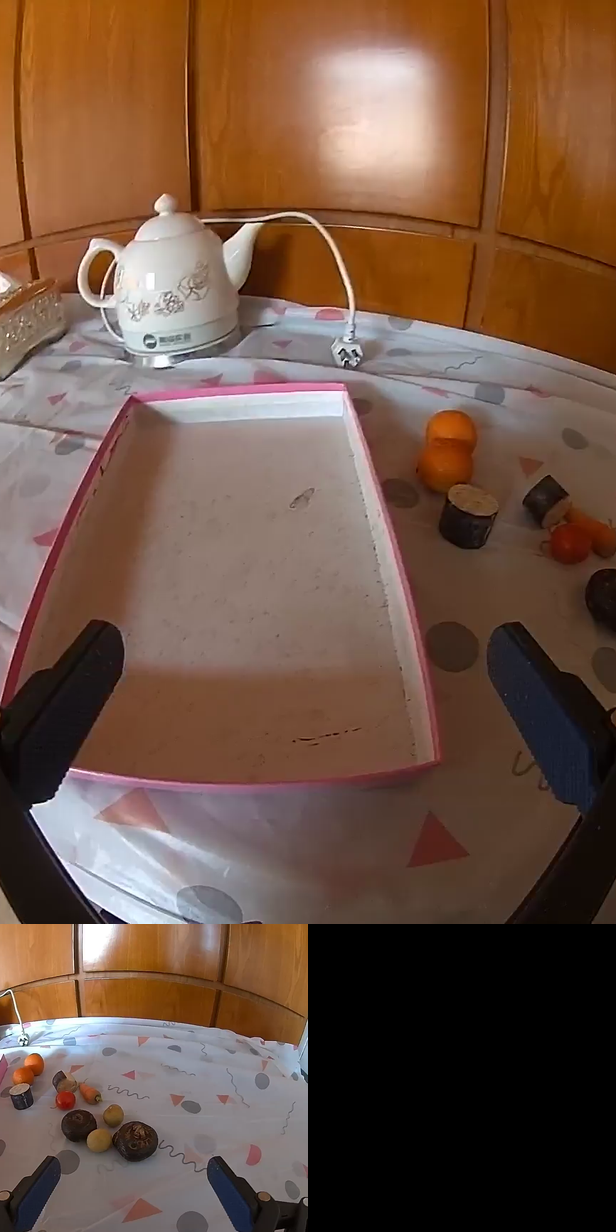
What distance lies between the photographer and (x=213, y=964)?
16.02 inches

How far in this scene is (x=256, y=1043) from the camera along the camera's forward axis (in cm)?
46.5

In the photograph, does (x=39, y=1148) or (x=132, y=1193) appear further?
(x=39, y=1148)

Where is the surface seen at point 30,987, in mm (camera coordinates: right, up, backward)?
(-354, 292, -408)

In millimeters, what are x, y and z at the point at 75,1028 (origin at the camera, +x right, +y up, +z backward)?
(-206, 139, -445)

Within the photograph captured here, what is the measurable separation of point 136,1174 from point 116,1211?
0.045 metres

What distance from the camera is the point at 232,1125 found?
0.238 meters

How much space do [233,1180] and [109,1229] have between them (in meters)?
0.116

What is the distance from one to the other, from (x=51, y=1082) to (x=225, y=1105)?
287 mm

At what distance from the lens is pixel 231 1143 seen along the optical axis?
211 mm

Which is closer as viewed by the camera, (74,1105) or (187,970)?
(74,1105)

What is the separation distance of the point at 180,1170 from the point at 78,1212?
0.112 meters

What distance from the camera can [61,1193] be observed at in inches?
5.17

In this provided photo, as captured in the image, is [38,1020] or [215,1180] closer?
[215,1180]

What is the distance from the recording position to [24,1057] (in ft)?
1.064

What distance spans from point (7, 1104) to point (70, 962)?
397mm

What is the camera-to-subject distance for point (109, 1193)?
0.143 m

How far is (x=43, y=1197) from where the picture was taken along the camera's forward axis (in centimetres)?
6.6

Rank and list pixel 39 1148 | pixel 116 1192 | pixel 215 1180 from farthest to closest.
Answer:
1. pixel 39 1148
2. pixel 116 1192
3. pixel 215 1180

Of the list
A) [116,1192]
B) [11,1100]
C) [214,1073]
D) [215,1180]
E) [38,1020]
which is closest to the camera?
[215,1180]

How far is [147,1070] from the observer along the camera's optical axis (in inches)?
12.97

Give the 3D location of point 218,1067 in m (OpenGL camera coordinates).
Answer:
(0.122, 0.021, -0.328)

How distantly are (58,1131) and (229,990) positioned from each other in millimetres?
529
